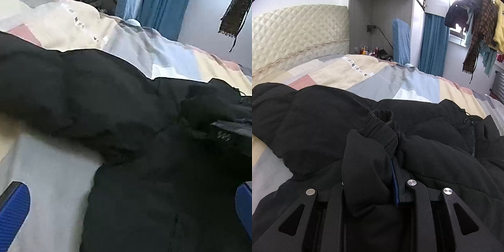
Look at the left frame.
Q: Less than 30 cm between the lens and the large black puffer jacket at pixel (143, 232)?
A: yes
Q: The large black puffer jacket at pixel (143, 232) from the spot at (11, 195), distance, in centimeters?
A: approximately 15.2 cm
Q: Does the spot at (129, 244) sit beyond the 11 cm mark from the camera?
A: yes
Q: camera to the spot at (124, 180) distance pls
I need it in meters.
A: approximately 0.273 m
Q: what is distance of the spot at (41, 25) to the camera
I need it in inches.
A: approximately 20.1 in
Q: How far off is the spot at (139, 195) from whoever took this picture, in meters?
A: approximately 0.252 m
